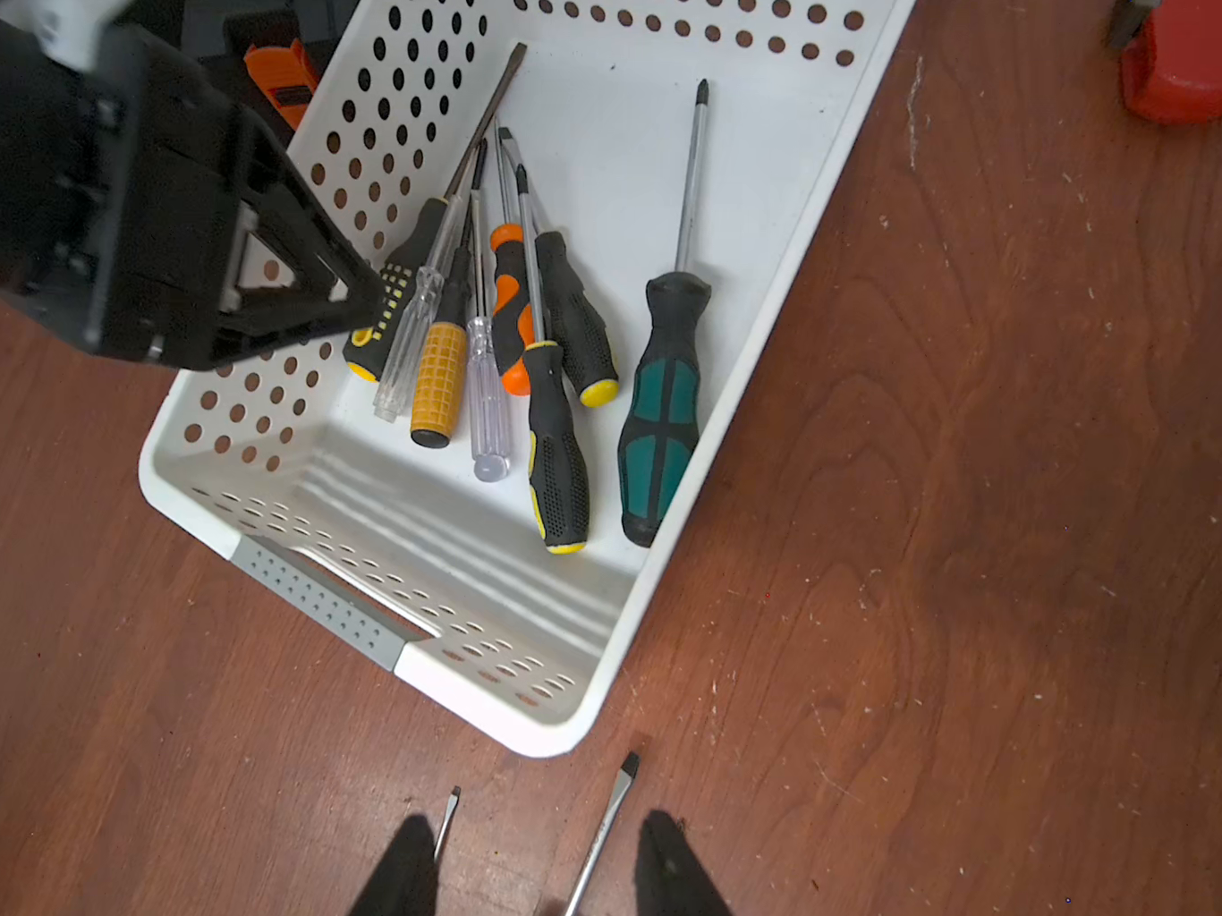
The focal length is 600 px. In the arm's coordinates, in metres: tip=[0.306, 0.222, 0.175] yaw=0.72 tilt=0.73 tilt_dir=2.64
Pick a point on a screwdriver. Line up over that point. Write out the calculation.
Screwdriver: pixel (662, 433)
Spot straight below the gripper: (650, 718)
Error right in the picture ≈ 0.012 m
Error up in the picture ≈ 0.102 m
Picture right, in the arm's axes = (cos(yaw), sin(yaw)) = (cos(0.72), sin(0.72)) = (0.752, 0.659)
Picture up, in the arm's axes = (-sin(yaw), cos(yaw)) = (-0.659, 0.752)
Move = error right × picture right + error up × picture up = 0.012 × (0.752, 0.659) + 0.102 × (-0.659, 0.752) = (-0.058, 0.085) m
Target = tip + move = (0.306, 0.222) + (-0.058, 0.085) = (0.248, 0.307) m
Length of the move = √((-0.058)² + 0.085²) = 0.103 m
Lined up before moving (within 0.02 m)? 0.103 ≥ 0.02, so no
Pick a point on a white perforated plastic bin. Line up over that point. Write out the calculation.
White perforated plastic bin: pixel (364, 522)
Spot straight below the gripper: (650, 718)
Error right in the picture ≈ -0.140 m
Error up in the picture ≈ 0.084 m
Picture right, in the arm's axes = (cos(yaw), sin(yaw)) = (cos(0.72), sin(0.72)) = (0.752, 0.659)
Picture up, in the arm's axes = (-sin(yaw), cos(yaw)) = (-0.659, 0.752)
Move = error right × picture right + error up × picture up = -0.140 × (0.752, 0.659) + 0.084 × (-0.659, 0.752) = (-0.161, -0.029) m
Target = tip + move = (0.306, 0.222) + (-0.161, -0.029) = (0.145, 0.193) m
Length of the move = √((-0.161)² + (-0.029)²) = 0.164 m
Lined up before moving (within 0.02 m)? 0.164 ≥ 0.02, so no
